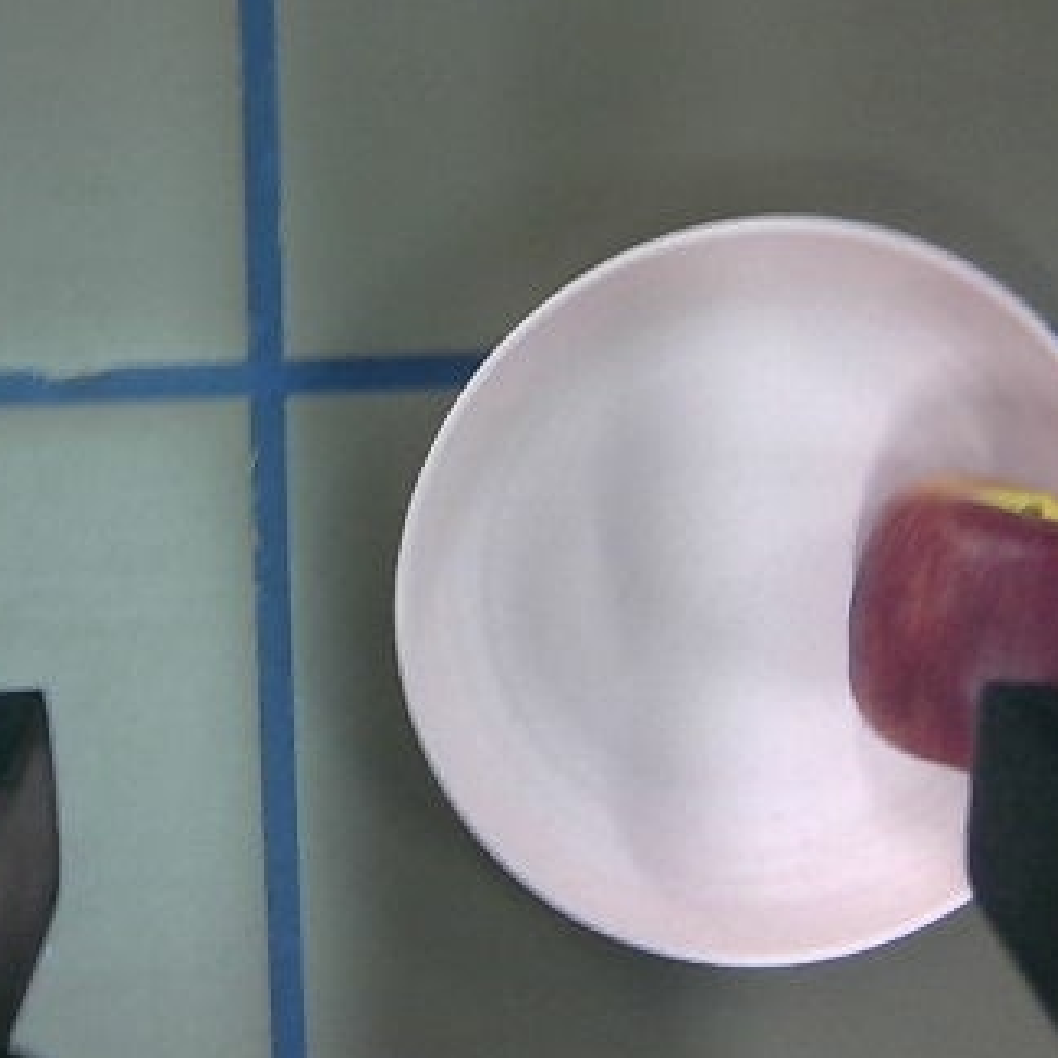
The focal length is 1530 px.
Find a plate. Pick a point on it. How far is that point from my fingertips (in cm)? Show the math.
Where the fingertips would meet: at (508, 727), depth ~ 15.9 cm
Plate: at (657, 475), depth ~ 41.8 cm
Forward = object depth - fingertip depth = 41.8 - 15.9 = 25.9 cm
Right of the fingertips ~ 5.9 cm
Down from the fingertips ~ -0.6 cm
Straight-line distance = sqrt(forward**2 + right**2 + down**2) = sqrt(25.9**2 + 5.9**2 + (-0.6)**2) = 26.6 cm
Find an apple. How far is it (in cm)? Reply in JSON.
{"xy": [994, 582], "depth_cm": 35.5}
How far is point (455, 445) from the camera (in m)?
0.396
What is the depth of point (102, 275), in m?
0.415
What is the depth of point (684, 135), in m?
0.413
